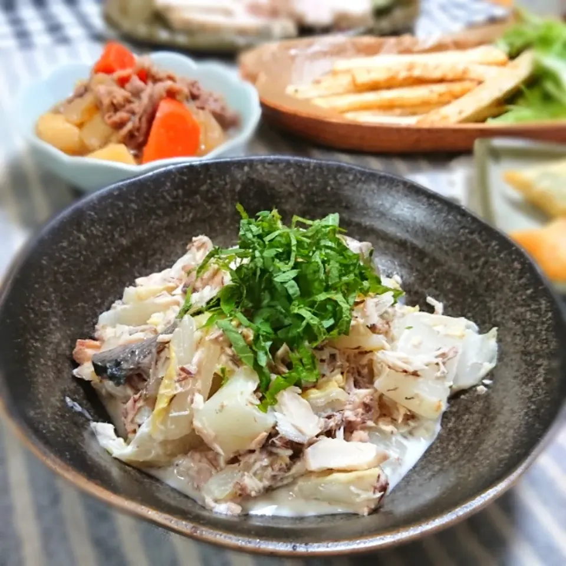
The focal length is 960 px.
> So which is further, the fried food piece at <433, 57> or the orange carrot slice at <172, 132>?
the fried food piece
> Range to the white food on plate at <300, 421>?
0.374 metres
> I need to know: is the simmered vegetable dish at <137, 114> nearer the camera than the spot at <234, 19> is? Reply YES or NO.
YES
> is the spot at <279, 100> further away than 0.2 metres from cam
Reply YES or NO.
YES
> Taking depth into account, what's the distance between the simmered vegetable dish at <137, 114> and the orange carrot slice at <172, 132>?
0.023 metres
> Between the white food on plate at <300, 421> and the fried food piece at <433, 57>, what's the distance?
0.328 metres
